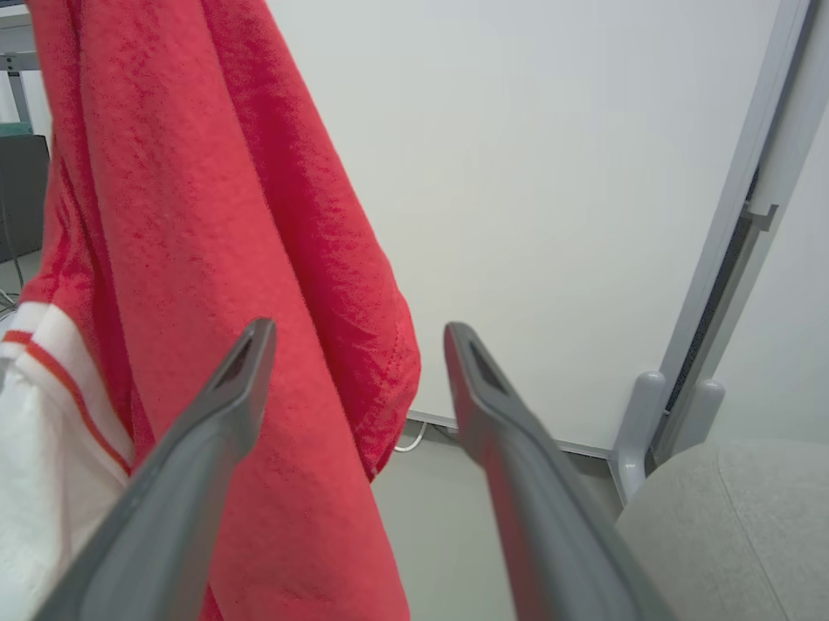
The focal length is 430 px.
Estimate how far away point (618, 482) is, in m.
0.671
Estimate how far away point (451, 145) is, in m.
0.587
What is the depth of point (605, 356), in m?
0.645
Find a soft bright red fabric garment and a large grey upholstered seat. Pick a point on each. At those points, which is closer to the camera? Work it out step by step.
Soft bright red fabric garment: pixel (210, 234), depth ≈ 11.5 cm
Large grey upholstered seat: pixel (772, 527), depth ≈ 27.9 cm
Compare the depths: 11.5 < 27.9
Answer: soft bright red fabric garment
